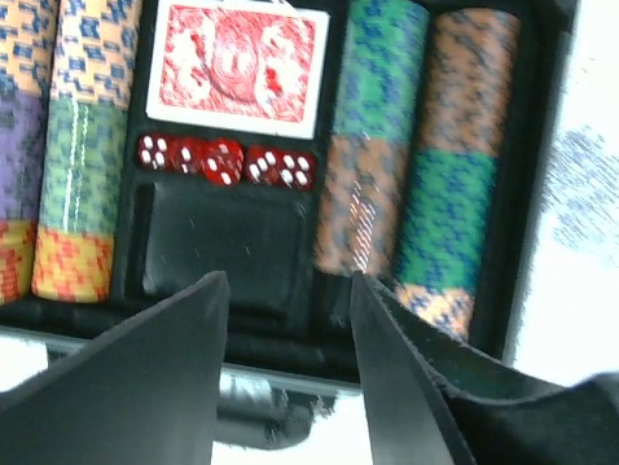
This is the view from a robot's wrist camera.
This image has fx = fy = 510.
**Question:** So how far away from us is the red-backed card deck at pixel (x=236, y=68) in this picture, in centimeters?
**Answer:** 26.5 centimeters

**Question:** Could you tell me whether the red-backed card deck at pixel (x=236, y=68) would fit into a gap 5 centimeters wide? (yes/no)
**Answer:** No

